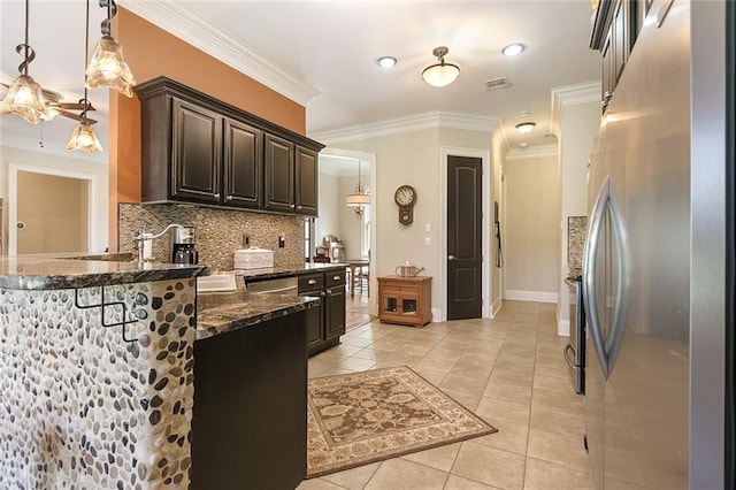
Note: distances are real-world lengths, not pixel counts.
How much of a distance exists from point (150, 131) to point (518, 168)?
21.9 ft

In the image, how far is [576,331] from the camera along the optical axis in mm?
2699

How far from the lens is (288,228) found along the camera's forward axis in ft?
14.3

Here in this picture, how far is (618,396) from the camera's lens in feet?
3.25

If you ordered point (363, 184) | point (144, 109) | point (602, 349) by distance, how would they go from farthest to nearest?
point (363, 184) > point (144, 109) > point (602, 349)

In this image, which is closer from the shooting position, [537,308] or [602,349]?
[602,349]

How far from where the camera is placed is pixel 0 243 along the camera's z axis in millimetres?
5785

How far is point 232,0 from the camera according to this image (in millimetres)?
2828

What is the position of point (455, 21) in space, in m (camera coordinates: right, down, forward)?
(0.78, -1.97, 3.12)

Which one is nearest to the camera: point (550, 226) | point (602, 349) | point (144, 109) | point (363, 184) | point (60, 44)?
point (602, 349)

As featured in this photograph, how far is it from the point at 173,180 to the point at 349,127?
3.74m

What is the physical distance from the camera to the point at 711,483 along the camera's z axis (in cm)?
46

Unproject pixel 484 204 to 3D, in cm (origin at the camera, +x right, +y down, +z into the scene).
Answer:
(185, -65, 563)

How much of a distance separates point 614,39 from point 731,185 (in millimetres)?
1248

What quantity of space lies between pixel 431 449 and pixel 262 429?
1.13 m

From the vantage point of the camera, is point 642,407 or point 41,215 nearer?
point 642,407

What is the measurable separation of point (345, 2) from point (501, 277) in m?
5.58

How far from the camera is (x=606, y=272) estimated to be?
1114mm

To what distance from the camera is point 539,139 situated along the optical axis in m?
6.60

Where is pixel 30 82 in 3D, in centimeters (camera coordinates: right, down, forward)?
(-213, -103, 224)

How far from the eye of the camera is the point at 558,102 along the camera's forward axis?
15.6 ft

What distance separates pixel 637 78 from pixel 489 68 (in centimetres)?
358
